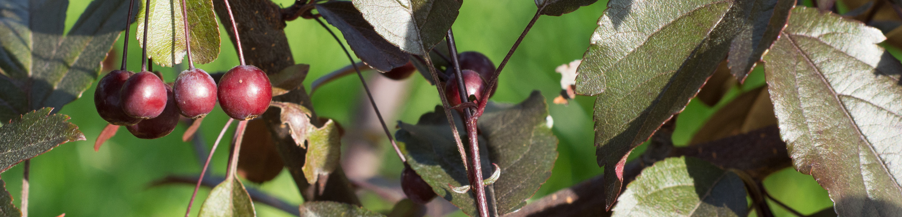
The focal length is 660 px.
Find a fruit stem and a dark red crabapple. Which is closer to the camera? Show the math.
Fruit stem: pixel (365, 87), depth: about 20.8 cm
Dark red crabapple: pixel (244, 92), depth: about 16.0 cm
Comparison: 16.0 < 20.8
Closer to the camera: dark red crabapple
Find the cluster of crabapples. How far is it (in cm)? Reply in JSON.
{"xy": [178, 97], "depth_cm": 16.0}
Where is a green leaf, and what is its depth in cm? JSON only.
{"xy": [322, 151], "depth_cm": 21.1}
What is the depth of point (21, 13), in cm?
24.5
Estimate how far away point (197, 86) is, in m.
0.161
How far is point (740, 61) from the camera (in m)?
0.146
